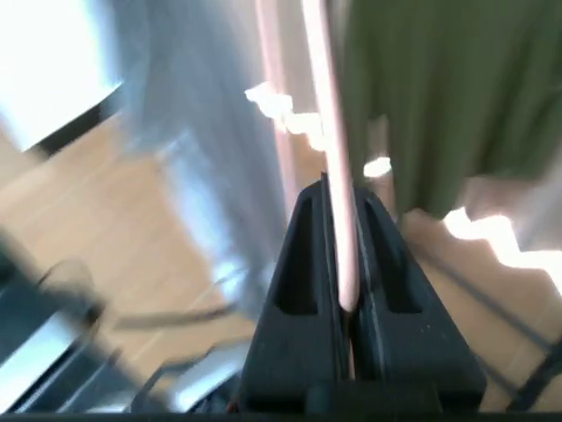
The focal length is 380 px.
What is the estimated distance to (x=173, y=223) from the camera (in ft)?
4.679

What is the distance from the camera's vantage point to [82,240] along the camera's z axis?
4.852ft

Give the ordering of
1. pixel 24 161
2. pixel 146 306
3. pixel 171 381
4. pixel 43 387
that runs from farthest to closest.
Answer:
pixel 24 161, pixel 146 306, pixel 171 381, pixel 43 387

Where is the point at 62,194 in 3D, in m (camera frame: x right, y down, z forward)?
(-0.892, -0.069, 1.623)

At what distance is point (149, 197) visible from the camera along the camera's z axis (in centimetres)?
151.3

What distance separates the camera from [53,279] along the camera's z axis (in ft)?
4.658

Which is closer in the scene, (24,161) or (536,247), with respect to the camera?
(536,247)

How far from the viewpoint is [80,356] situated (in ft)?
1.479

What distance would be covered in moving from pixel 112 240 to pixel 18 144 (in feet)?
2.723

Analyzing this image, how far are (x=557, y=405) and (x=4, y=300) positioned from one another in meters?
1.150

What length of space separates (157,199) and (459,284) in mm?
1108

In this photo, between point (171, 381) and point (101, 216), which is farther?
point (101, 216)

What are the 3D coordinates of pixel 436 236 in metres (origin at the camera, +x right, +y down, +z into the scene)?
(0.491, 0.080, 1.170)

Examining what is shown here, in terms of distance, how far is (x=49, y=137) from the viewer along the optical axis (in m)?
1.812

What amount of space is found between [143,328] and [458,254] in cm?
101.4

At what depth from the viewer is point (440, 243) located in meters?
1.152

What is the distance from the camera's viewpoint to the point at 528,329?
3.203 ft

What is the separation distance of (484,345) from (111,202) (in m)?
1.389

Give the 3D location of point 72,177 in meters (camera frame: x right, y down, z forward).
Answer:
(-0.875, -0.140, 1.662)

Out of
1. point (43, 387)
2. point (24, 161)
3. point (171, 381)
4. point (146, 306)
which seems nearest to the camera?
point (43, 387)

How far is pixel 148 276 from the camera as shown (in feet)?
4.389

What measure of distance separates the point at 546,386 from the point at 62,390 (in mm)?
1025

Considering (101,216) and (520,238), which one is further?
(101,216)
